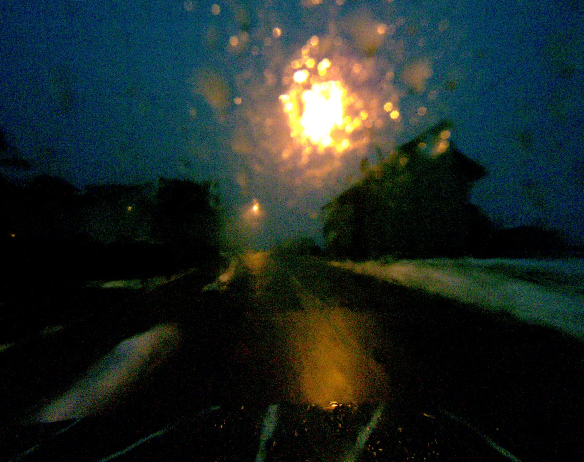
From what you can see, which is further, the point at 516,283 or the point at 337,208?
the point at 337,208

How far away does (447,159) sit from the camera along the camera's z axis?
2925cm

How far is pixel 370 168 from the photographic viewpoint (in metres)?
36.6

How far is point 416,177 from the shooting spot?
1138 inches

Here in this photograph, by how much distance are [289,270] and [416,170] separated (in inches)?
654

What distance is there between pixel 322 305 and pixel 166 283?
5900mm

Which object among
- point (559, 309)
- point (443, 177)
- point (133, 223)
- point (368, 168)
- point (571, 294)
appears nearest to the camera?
point (559, 309)

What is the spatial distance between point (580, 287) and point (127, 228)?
34026 millimetres

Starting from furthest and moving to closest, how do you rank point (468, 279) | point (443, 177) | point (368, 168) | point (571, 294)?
point (368, 168)
point (443, 177)
point (468, 279)
point (571, 294)

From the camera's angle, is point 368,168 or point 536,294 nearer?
point 536,294

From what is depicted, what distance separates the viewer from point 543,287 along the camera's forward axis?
8.20m

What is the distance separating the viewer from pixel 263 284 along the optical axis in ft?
40.1

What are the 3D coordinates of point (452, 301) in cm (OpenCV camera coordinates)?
(404, 179, 836)

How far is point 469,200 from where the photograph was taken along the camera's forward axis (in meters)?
29.2

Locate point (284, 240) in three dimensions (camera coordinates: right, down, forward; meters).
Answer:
(-1.72, 1.89, 61.30)

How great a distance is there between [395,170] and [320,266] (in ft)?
40.1

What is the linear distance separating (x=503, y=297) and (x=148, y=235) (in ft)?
123

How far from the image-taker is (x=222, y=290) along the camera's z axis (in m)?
10.0

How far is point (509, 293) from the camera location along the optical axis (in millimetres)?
8318

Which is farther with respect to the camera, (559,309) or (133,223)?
(133,223)

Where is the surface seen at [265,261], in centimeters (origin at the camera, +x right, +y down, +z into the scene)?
(-234, 261, 2690)

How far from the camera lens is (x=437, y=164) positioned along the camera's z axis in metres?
29.2

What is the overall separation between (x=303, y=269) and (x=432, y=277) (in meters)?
9.14
